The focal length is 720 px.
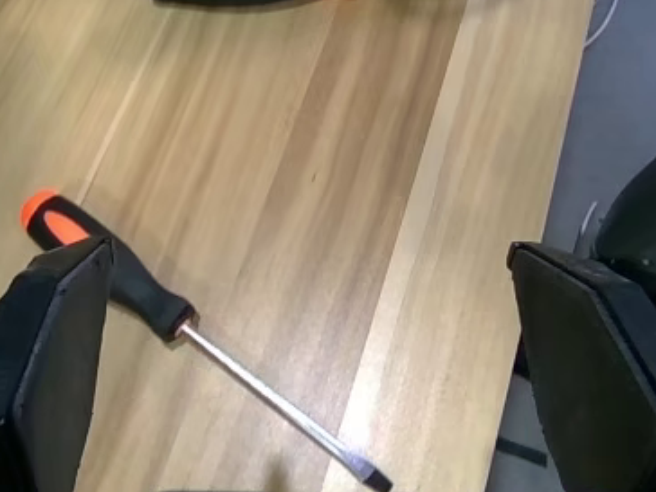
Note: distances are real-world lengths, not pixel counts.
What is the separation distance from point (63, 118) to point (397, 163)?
0.154 metres

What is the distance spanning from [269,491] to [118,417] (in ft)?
0.213

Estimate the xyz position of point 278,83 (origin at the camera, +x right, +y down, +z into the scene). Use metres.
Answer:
(-0.023, -0.073, 0.317)

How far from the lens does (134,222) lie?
0.297 metres

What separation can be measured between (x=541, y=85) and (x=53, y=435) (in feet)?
0.874

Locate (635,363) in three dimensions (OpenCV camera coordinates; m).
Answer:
(0.037, 0.014, 0.090)

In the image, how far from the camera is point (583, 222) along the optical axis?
914mm

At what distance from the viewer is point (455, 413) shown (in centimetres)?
26.1

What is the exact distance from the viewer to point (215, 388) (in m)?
0.270

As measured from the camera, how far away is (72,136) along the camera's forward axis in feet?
1.034

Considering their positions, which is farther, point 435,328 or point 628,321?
point 435,328

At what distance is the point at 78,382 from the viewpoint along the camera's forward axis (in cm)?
10.5

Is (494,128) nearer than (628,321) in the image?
No

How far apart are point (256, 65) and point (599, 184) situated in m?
0.713

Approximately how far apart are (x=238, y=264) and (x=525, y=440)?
24.04 inches

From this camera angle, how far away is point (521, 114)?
11.93 inches

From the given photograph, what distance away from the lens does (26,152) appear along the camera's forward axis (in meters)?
0.314

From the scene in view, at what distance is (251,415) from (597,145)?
2.638ft

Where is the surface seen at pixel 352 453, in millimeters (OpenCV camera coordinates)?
(8, 74, 257)

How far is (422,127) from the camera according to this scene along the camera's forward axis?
30.4cm
